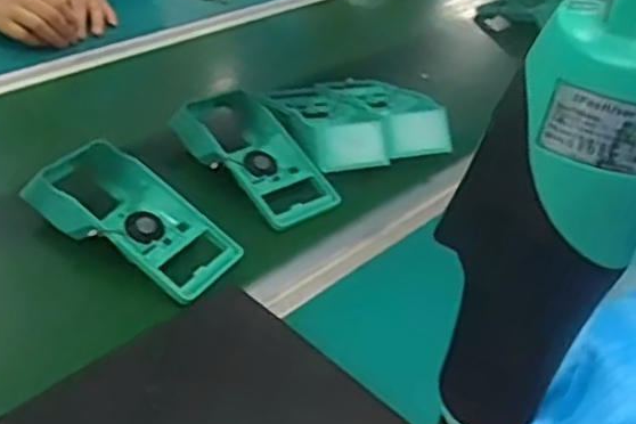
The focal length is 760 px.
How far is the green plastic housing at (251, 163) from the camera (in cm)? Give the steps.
Endpoints: (196, 101), (314, 217)
True size ≈ 16.4 cm
Apparent size = sqrt((314 - 196)^2 + (217 - 101)^2) = 165 px
Depth = focal length * true size / apparent size = 760 * 16.4 / 165 = 75.5 cm
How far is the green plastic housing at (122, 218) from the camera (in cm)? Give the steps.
Endpoints: (55, 162), (209, 288)
True size ≈ 16.8 cm
Apparent size = sqrt((209 - 55)^2 + (288 - 162)^2) = 199 px
Depth = focal length * true size / apparent size = 760 * 16.8 / 199 = 64.2 cm
